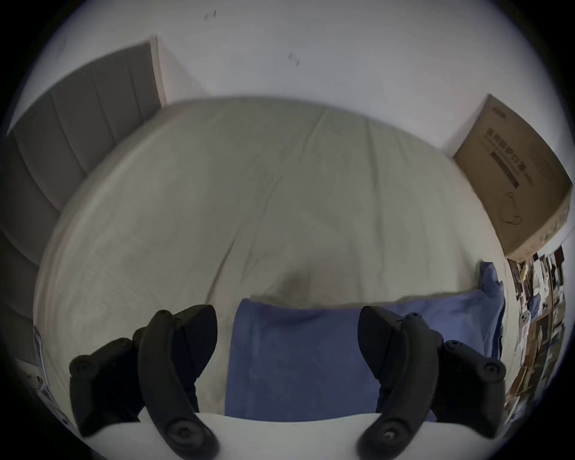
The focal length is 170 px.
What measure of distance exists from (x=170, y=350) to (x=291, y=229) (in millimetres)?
176

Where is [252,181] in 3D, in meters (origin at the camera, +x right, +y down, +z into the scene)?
(-0.052, -0.072, 0.241)

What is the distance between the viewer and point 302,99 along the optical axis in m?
0.518

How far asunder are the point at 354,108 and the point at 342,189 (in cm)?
54.8

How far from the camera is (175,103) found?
0.475m

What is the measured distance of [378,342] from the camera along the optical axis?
0.067 metres

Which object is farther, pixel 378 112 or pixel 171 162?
pixel 378 112

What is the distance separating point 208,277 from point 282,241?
9.1 cm

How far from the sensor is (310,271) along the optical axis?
180mm

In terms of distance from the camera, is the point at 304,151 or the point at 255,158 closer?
the point at 255,158

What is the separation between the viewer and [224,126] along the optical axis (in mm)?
337

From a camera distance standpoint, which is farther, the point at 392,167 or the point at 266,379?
the point at 392,167

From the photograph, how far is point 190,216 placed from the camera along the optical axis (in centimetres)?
19.9

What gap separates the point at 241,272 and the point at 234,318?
0.161 ft

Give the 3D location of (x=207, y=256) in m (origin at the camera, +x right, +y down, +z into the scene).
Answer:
(-0.090, 0.028, 0.175)

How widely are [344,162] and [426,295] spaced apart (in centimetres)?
26.8

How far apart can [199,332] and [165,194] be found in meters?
0.229

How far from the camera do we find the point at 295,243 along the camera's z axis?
0.643 ft

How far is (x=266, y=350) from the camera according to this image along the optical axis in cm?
13.2

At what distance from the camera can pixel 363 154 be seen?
328 millimetres

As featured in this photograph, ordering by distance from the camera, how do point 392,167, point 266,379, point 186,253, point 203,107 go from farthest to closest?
point 203,107, point 392,167, point 186,253, point 266,379

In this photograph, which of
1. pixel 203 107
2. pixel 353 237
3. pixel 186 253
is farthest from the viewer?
pixel 203 107

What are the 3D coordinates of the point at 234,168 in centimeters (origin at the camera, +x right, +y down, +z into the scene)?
(-8.6, -10.0, 25.4)
